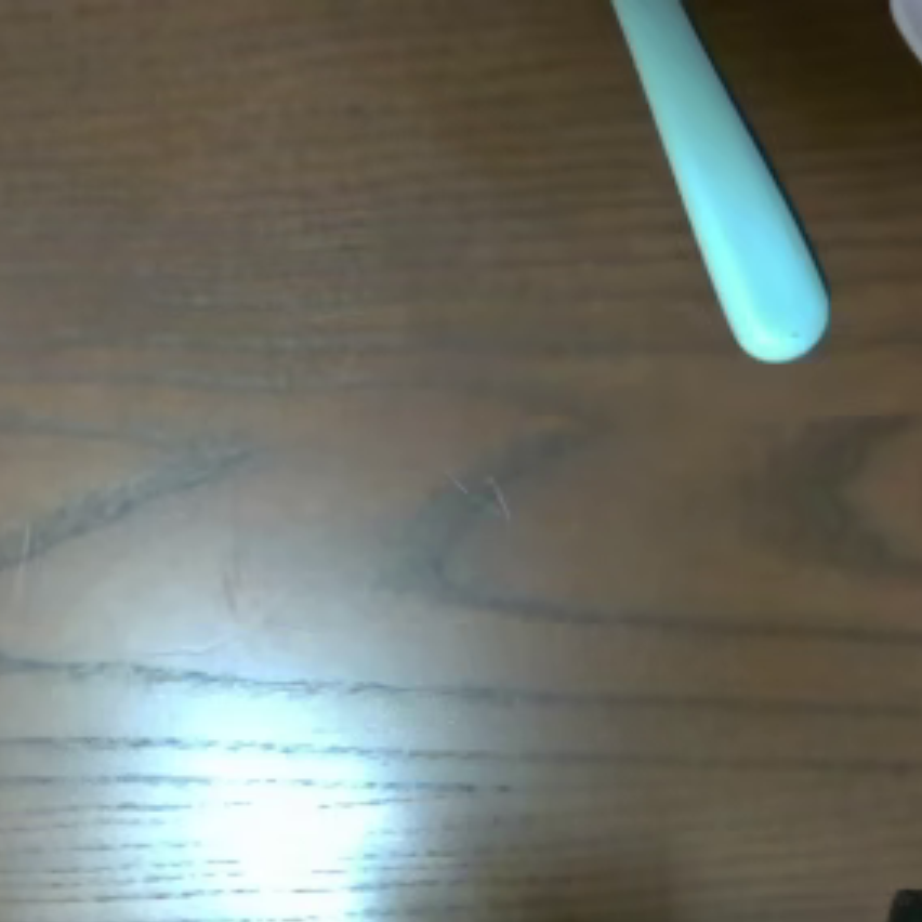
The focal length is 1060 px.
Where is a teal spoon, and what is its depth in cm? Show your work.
Position in the image: (748, 238)
Edges: (681, 190), (762, 156)
Apparent span = √((762 - 681)² + (190 - 156)²) = 88 px
Physical span ≈ 1.9 cm
Distance from the camera = focal length × physical span / apparent span = 1060 × 1.9 / 88 = 22.9 cm
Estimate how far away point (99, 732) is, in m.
0.288
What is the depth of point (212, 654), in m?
0.279
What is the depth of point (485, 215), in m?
0.246
